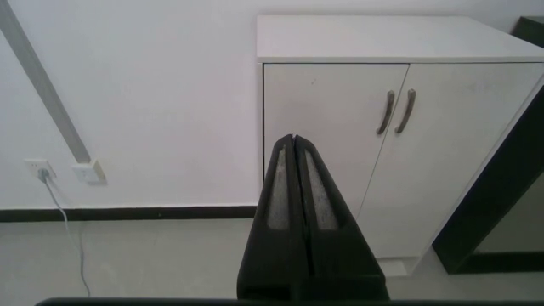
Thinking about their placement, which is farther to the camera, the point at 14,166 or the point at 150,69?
the point at 14,166

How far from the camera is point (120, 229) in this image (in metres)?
1.053

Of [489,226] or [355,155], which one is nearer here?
[355,155]

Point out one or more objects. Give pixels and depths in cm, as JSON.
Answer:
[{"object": "cabinet", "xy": [340, 127], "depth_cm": 52.5}]

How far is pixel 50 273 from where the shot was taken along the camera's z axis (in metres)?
0.941

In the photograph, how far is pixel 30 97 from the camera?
752mm

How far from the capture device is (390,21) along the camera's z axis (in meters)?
0.617

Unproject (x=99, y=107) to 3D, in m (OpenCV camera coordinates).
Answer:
(-0.483, -0.137, 0.776)

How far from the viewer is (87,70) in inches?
27.91

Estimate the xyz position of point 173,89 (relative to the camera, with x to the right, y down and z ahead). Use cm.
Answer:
(-26.4, -18.1, 75.4)

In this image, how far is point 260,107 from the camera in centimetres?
46.7

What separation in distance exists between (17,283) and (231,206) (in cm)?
74.3

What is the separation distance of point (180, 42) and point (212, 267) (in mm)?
724

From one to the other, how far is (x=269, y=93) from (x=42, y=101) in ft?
2.191

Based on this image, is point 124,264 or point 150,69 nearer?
point 150,69

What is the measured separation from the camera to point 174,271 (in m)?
0.951

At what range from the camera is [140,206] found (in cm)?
104.6

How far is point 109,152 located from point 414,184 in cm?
88.3
